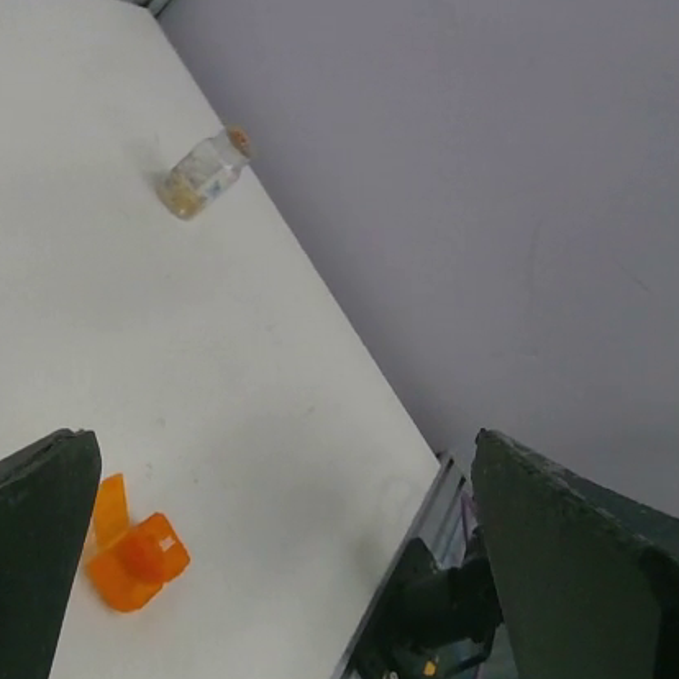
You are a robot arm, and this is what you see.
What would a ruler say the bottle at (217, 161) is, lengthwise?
0.103 metres
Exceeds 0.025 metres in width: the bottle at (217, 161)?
Yes
